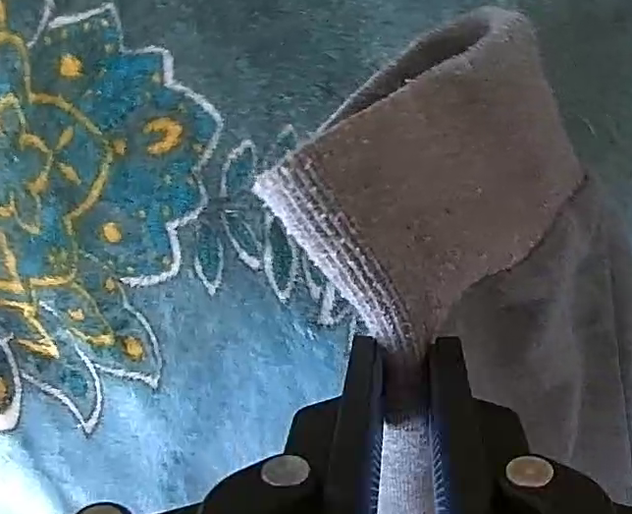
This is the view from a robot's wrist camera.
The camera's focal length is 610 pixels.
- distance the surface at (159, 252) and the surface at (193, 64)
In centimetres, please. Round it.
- 6 centimetres
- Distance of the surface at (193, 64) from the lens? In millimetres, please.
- 183 millimetres
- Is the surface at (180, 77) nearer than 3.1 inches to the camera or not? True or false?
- false
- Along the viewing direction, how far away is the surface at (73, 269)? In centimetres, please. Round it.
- 20 centimetres
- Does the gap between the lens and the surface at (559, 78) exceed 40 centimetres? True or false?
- false
